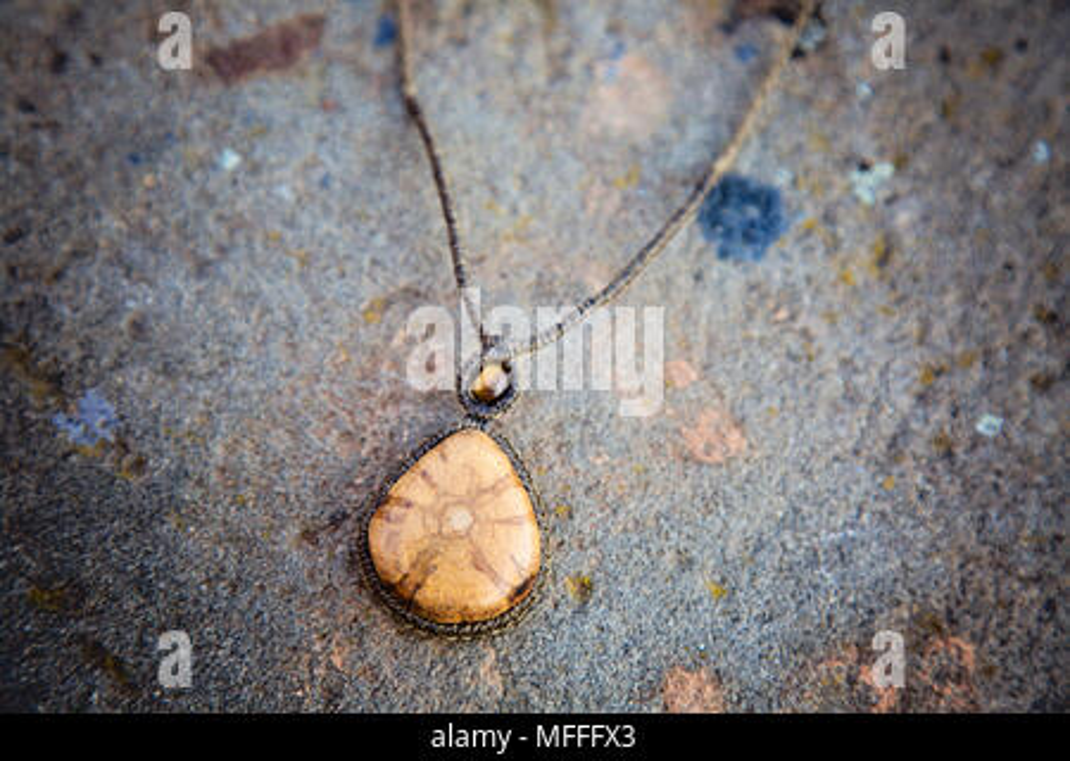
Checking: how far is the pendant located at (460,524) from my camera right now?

around 14.7 centimetres

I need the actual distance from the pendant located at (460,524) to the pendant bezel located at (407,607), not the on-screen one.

around 1.9 centimetres

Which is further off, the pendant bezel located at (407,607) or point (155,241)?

point (155,241)

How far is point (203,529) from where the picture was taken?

around 15.6 centimetres

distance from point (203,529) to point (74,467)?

around 3.0 centimetres

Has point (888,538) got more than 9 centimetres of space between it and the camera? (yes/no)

yes

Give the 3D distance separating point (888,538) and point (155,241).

around 17.7 centimetres

